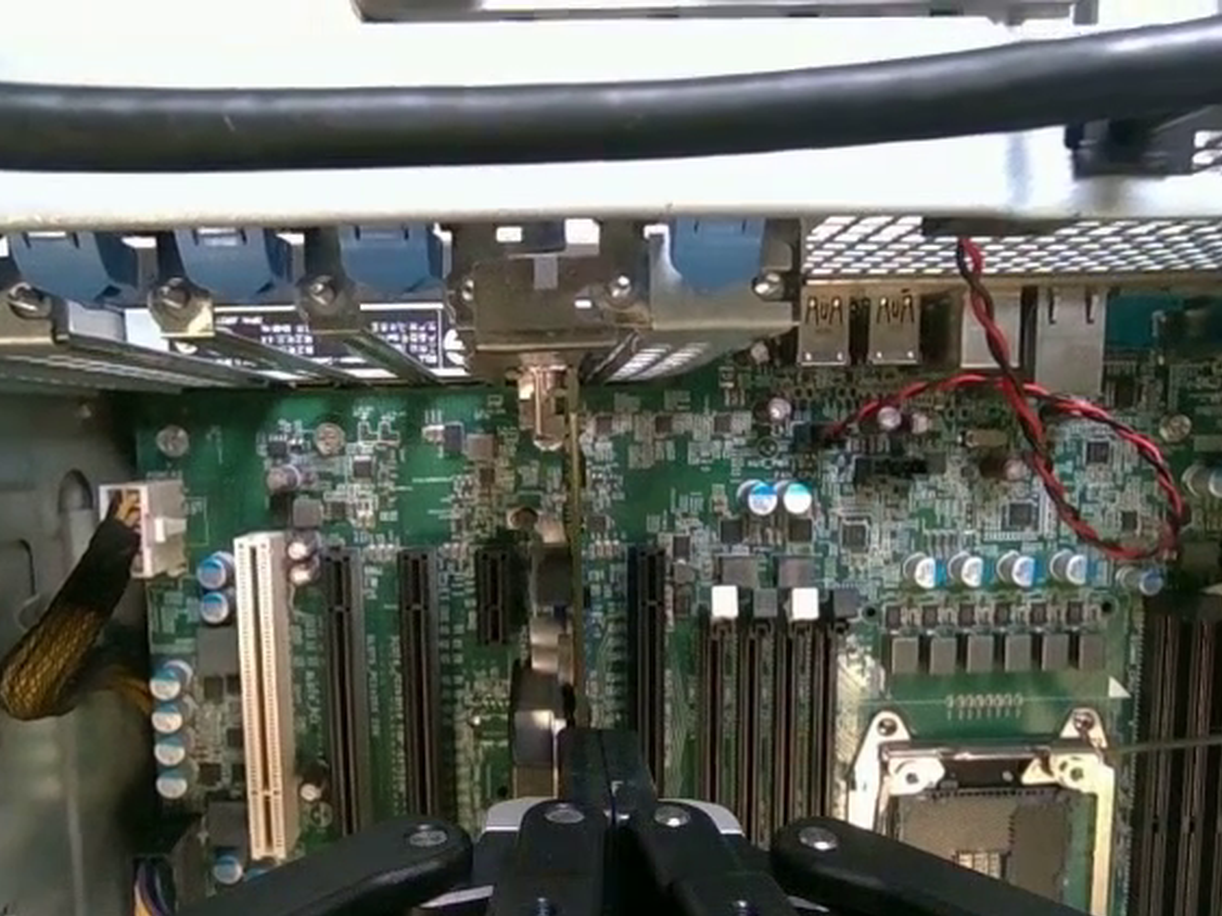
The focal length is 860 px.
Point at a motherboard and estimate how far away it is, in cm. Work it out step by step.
Pixel: (860, 628)
Edge pixels: (150, 607), (1149, 607)
Span in pixels = 1149 - 150 = 999 px
True span ~ 27.5 cm
Distance from the camera = focal length * true span / span in pixels = 860 * 27.5 / 999 = 23.7 cm
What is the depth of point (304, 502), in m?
0.228
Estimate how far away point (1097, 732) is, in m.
0.237
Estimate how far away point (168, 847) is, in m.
0.217
